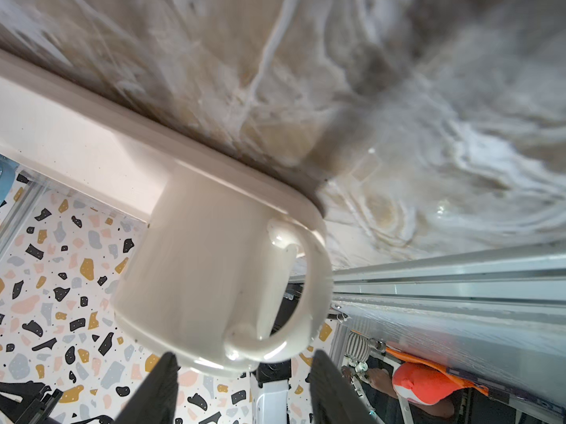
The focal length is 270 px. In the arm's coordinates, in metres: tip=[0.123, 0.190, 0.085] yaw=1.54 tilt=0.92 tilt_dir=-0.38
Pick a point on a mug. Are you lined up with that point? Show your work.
Mug: at (206, 274)
Spot straight below the gripper: (310, 178)
Gap right in the picture ~ -0.025 m
Gap up in the picture ~ -0.008 m
Picture right, in the arm's axes = (cos(yaw), sin(yaw)) = (cos(1.54), sin(1.54)) = (0.031, 1.000)
Picture up, in the arm's axes = (-sin(yaw), cos(yaw)) = (-1.000, 0.031)
Move = gap right * picture right + gap up * picture up = -0.025 * (0.031, 1.000) + (-0.008) * (-1.000, 0.031) = (0.007, -0.025) m
Goal = tip + move = (0.123, 0.190) + (0.007, -0.025) = (0.130, 0.165) m
Length of the move = sqrt(0.007**2 + (-0.025)**2) = 0.026 m
Lined up (within 0.02 m)? 0.026 >= 0.02, so no
